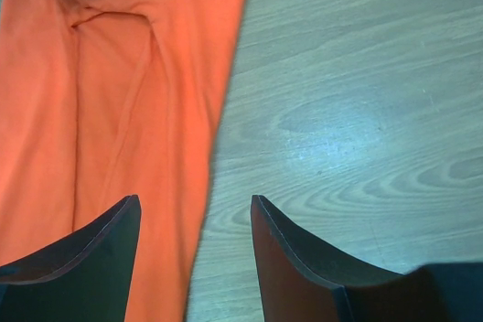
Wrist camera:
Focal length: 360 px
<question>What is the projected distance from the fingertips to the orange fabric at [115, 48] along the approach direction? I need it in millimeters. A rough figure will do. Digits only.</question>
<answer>216</answer>
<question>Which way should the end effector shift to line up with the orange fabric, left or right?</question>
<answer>left</answer>
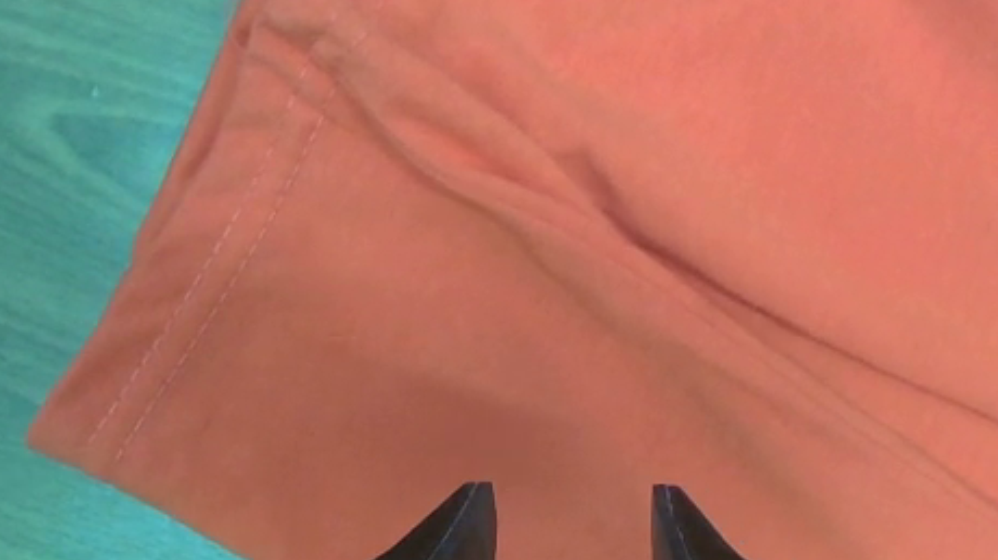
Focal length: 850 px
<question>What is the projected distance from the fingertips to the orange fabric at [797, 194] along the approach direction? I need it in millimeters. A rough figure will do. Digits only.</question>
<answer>83</answer>
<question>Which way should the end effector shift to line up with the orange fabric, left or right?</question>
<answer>right</answer>
